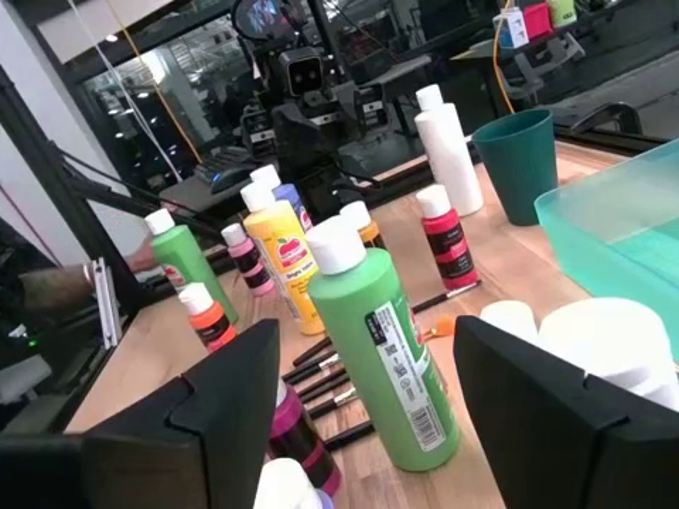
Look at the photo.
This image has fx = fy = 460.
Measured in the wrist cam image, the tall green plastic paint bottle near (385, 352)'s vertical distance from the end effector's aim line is 7.8 cm down.
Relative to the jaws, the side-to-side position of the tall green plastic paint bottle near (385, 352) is 1.7 cm right.
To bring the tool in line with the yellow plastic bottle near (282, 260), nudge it left.
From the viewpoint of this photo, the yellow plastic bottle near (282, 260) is 44.0 cm away.
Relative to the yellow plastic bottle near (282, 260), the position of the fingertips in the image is lower.
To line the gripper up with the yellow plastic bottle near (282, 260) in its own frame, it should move 5.9 cm left and 10.4 cm down.
